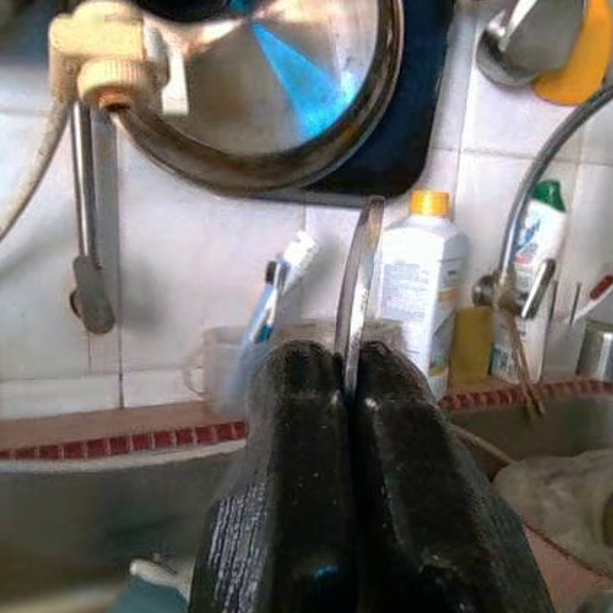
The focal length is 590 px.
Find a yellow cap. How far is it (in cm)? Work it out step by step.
Pixel: (426, 202)
Edges: (410, 201), (448, 204)
Size in pixels = sqrt((448 - 410)**2 + (204 - 201)**2) = 38 px
Physical size ~ 3.7 cm
Distance = focal length * physical size / size in pixels = 590 * 3.7 / 38 = 57.4 cm
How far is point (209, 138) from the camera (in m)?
0.485
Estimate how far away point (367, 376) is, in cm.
8.6
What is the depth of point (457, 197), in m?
0.686
